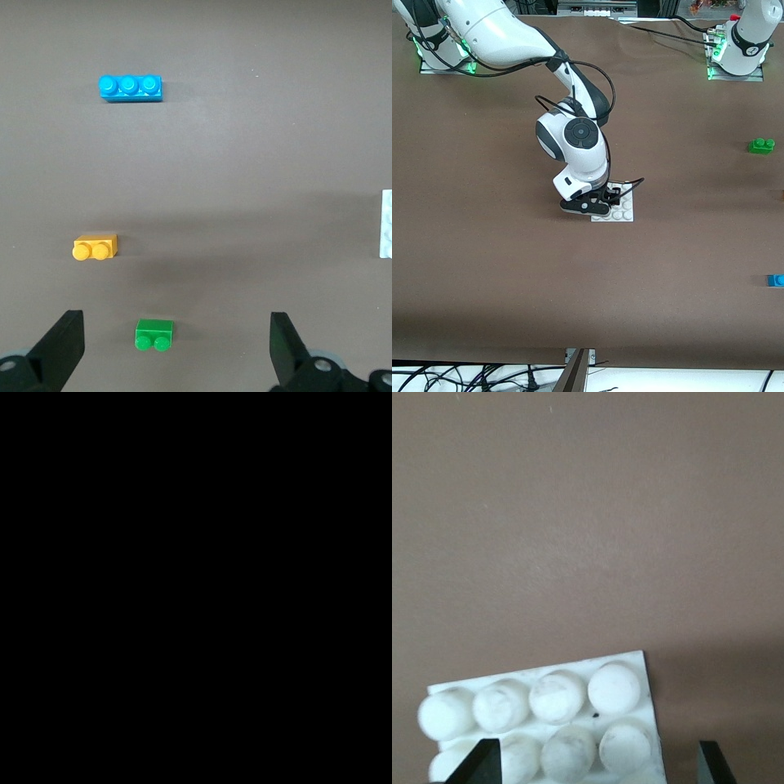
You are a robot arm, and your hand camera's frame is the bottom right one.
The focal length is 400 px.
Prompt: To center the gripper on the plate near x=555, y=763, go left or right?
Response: left

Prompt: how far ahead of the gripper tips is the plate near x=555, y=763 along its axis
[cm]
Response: 3.5

